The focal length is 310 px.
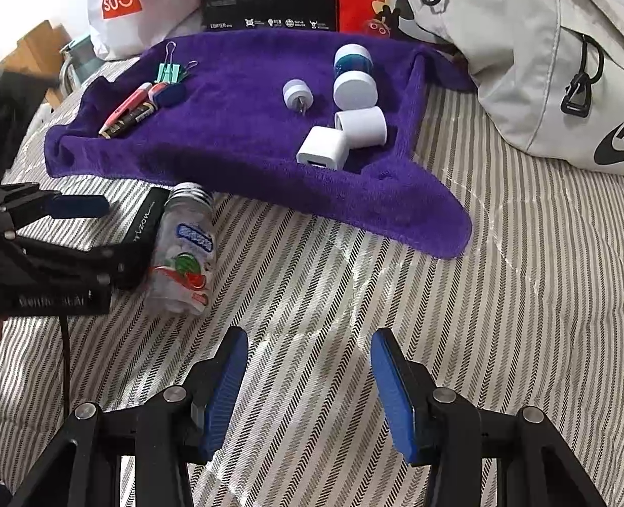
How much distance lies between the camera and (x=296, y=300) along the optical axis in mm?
173

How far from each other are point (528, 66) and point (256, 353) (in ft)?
0.884

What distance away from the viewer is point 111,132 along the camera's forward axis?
248mm

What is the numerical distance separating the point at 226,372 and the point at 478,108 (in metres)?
0.309

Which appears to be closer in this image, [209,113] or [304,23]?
[209,113]

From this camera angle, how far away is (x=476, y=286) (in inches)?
6.59

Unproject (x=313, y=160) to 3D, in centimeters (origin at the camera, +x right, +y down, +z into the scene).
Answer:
(0.1, -5.8, 19.1)

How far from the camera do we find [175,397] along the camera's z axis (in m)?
0.070

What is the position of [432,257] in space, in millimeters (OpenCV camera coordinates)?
(73, 2, 179)

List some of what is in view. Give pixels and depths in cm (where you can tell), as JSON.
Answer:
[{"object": "grey Nike bag", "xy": [556, 62]}, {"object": "striped bedspread", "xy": [531, 289], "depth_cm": 16.3}]

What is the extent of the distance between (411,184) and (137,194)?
0.207 metres

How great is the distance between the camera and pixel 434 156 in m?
0.221

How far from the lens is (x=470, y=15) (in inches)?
6.68

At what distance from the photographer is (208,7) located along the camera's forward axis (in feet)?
1.100

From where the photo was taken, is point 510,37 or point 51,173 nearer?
point 510,37

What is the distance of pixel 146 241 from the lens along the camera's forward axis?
17.4 cm

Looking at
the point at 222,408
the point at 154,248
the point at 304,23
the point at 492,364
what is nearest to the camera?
the point at 222,408

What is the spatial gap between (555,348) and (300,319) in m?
0.161
